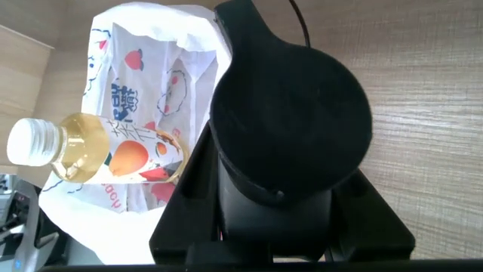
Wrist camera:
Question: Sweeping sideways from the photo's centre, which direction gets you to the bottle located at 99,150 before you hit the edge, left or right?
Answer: left

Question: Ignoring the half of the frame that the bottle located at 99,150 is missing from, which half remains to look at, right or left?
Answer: left

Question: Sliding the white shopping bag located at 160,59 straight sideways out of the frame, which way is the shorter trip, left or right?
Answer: left

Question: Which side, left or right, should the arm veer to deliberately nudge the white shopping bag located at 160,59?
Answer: left

